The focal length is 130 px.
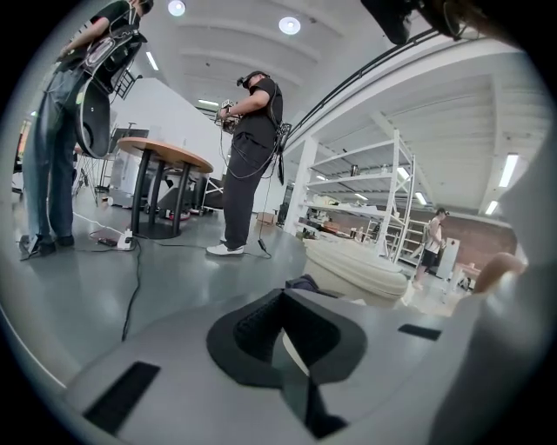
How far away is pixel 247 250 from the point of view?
1311mm

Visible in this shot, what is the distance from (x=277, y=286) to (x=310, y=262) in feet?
1.793

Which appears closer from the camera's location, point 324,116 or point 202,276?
point 202,276

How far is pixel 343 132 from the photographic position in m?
2.479

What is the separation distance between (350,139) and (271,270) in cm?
346.1

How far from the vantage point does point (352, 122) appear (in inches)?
79.87

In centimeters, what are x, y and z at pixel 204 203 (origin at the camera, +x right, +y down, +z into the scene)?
(-147.2, -39.3, 236.0)

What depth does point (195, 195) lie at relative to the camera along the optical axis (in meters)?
2.270

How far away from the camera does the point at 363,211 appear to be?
1.392 m

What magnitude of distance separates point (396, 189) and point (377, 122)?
153.6 centimetres

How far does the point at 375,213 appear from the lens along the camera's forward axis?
1236 mm

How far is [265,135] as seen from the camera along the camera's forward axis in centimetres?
86.6

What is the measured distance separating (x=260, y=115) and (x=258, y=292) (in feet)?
4.027

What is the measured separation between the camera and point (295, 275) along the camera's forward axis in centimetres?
101.4

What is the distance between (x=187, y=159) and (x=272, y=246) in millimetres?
1340

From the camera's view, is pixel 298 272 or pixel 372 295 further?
pixel 298 272

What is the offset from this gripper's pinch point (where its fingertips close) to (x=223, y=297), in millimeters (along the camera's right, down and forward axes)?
(-288, 313, 459)

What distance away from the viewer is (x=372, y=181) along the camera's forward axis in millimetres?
1427

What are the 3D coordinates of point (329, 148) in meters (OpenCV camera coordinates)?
(1.450, -2.222, 3.399)

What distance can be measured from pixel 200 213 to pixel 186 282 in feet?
7.071

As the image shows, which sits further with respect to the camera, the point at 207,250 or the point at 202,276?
the point at 207,250

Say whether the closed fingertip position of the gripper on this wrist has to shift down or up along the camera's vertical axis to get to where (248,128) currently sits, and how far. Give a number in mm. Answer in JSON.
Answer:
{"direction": "up", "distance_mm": 745}

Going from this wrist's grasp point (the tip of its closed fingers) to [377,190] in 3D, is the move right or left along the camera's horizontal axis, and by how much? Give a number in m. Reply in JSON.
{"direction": "right", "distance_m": 1.527}

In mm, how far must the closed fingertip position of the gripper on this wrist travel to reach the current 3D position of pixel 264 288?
734

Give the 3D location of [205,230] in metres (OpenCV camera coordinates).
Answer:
(-0.963, 0.091, 1.573)

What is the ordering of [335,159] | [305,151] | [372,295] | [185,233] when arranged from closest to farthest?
[372,295], [185,233], [335,159], [305,151]

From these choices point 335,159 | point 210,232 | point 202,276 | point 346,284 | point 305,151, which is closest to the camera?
point 346,284
